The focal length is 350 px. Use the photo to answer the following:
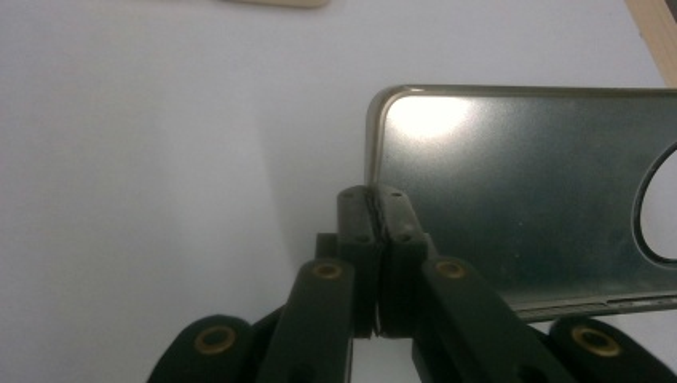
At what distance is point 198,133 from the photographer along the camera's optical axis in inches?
6.01

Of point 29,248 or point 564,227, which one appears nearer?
point 564,227

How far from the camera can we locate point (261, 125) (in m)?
0.161

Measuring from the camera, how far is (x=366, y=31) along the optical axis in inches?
7.54

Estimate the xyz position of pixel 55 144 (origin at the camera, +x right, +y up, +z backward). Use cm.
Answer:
(-11.2, 1.9, -13.7)

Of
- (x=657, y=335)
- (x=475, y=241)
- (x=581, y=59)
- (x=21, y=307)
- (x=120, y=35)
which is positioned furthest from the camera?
(x=581, y=59)

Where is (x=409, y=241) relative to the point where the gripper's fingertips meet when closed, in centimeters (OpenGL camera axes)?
(0.5, -0.4, 4.3)

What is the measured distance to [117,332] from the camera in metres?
0.125

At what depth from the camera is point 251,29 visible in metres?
0.173

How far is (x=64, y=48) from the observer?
14.8cm

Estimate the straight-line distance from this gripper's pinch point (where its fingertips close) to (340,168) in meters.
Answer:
0.057

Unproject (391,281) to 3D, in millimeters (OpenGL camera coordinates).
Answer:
(11, -18, -71)

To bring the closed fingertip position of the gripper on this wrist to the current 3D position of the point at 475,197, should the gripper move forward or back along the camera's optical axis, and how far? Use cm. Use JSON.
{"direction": "back", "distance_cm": 1.9}

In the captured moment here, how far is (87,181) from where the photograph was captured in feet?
0.447

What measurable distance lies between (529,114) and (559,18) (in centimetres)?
20.8

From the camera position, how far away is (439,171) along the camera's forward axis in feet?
0.297

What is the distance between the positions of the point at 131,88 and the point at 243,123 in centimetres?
4.9

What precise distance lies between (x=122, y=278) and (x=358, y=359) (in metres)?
0.098

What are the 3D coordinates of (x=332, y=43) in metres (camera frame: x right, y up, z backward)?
(-0.003, 0.078, -0.183)

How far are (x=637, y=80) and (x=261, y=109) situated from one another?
26.2cm

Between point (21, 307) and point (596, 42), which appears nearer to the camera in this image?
point (21, 307)

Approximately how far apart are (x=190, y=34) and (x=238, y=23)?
0.024 meters

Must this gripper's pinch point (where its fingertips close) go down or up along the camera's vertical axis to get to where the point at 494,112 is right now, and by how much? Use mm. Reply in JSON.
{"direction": "up", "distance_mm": 27}

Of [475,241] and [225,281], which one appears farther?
[225,281]

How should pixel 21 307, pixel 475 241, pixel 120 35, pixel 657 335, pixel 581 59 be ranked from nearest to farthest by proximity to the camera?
pixel 475 241
pixel 21 307
pixel 120 35
pixel 657 335
pixel 581 59

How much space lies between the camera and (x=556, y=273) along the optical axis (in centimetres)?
10.3
